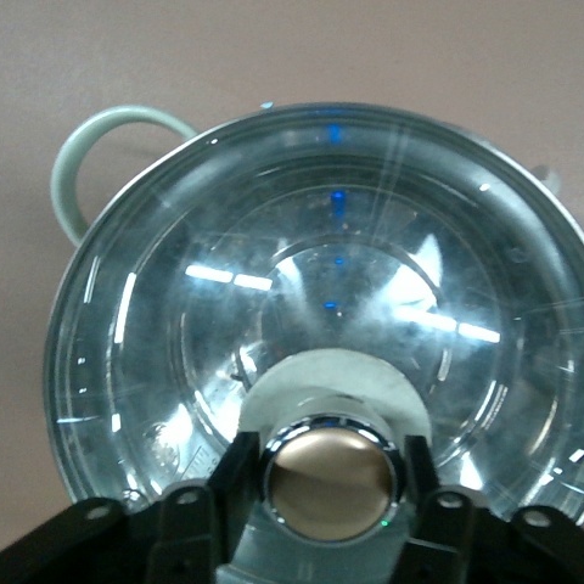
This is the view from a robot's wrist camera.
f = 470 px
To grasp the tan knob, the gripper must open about 3.8 cm.
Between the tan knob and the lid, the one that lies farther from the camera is the lid.
